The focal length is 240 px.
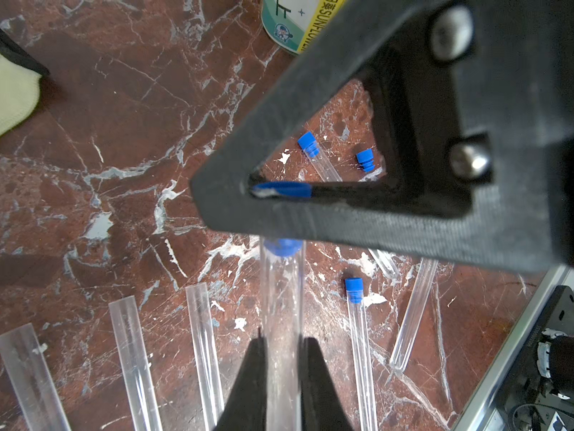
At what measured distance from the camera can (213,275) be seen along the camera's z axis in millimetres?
195

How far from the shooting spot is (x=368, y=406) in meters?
0.223

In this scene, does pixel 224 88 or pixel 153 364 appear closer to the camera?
pixel 153 364

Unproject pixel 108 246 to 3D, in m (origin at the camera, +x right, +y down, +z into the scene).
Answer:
(-0.129, 0.021, 0.174)

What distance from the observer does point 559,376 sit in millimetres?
277

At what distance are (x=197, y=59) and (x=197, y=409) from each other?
267mm

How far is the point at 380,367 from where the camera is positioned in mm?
233

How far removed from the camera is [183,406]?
0.174 m

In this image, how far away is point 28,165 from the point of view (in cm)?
16.5

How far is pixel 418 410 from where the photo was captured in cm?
24.0

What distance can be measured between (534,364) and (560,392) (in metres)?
0.036

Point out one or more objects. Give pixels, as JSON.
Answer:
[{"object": "test tube", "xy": [283, 299]}]

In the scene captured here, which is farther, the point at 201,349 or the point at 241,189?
the point at 201,349

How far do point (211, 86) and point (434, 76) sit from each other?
8.37 inches

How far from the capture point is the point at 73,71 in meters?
0.182

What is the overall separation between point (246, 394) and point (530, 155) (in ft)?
0.267

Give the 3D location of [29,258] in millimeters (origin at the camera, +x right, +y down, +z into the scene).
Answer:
(-170, 27, 158)

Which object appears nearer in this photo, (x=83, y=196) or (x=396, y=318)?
(x=83, y=196)
